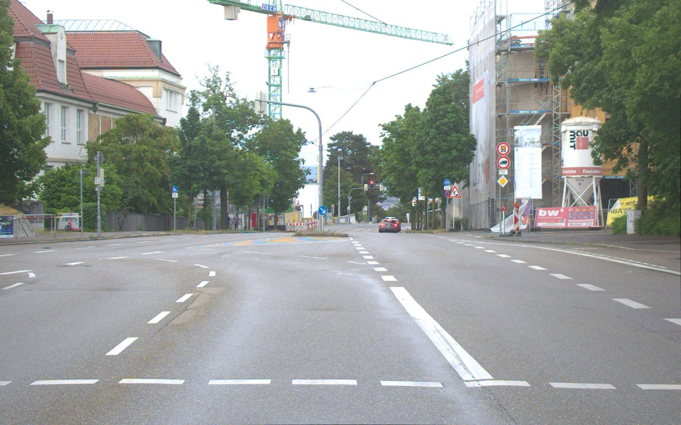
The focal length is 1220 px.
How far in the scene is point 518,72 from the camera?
78.6 m

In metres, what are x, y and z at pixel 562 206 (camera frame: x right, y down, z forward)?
(13.12, -0.10, 71.03)

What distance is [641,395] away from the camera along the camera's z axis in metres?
9.45

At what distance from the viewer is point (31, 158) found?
61434 millimetres

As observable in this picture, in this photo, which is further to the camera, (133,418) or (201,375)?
(201,375)

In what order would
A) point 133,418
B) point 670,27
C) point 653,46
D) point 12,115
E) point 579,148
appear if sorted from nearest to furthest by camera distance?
point 133,418, point 653,46, point 670,27, point 12,115, point 579,148

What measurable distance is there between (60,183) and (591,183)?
100 feet

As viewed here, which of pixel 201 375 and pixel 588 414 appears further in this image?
pixel 201 375

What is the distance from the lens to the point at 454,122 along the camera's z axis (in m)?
75.8

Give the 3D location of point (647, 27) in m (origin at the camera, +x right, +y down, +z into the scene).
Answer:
(10.21, -5.94, 40.17)

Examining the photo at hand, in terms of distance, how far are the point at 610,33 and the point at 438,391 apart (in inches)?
1531

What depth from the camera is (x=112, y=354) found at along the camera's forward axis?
1194 cm

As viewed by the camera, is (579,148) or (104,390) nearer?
(104,390)

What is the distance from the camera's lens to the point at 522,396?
9.38 meters

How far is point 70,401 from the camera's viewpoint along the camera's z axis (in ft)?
29.4

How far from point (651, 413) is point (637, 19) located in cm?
3283

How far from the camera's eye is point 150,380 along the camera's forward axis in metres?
10.1

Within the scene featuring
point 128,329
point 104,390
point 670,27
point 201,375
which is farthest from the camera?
point 670,27

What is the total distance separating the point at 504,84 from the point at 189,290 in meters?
58.4

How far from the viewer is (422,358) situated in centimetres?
1151

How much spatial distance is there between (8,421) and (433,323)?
7431 millimetres

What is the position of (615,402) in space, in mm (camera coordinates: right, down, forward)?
(2108, 1470, 9223)

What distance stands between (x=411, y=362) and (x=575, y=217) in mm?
60135
